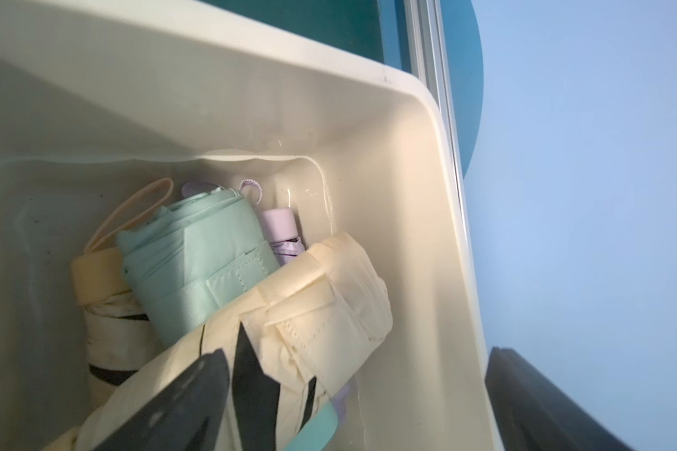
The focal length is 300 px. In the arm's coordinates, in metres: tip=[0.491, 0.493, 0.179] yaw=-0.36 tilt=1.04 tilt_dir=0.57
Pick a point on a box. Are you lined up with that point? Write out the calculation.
Box: at (389, 161)
Spot straight below the gripper: (301, 363)
Offset right in the image ≈ 0.062 m
Offset up in the image ≈ 0.102 m
Image right, in the arm's axes = (cos(yaw), sin(yaw)) = (cos(-0.36), sin(-0.36)) = (0.936, -0.352)
Image up, in the arm's axes = (-sin(yaw), cos(yaw)) = (0.352, 0.936)
Move = offset right × image right + offset up × image up = 0.062 × (0.936, -0.352) + 0.102 × (0.352, 0.936) = (0.094, 0.074) m
New position = tip + move = (0.491, 0.493) + (0.094, 0.074) = (0.585, 0.567) m
Distance to move = √(0.094² + 0.074²) = 0.120 m
Lined up (within 0.02 m)? 0.120 ≥ 0.02, so no
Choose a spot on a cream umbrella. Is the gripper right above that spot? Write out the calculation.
Cream umbrella: at (320, 303)
Spot straight below the gripper: (301, 363)
Offset right in the image ≈ 0.007 m
Offset up in the image ≈ 0.022 m
Image right, in the arm's axes = (cos(yaw), sin(yaw)) = (cos(-0.36), sin(-0.36)) = (0.936, -0.352)
Image up, in the arm's axes = (-sin(yaw), cos(yaw)) = (0.352, 0.936)
Move = offset right × image right + offset up × image up = 0.007 × (0.936, -0.352) + 0.022 × (0.352, 0.936) = (0.014, 0.018) m
New position = tip + move = (0.491, 0.493) + (0.014, 0.018) = (0.505, 0.511) m
Distance to move = √(0.014² + 0.018²) = 0.023 m
Lined up (within 0.02 m)? 0.023 ≥ 0.02, so no
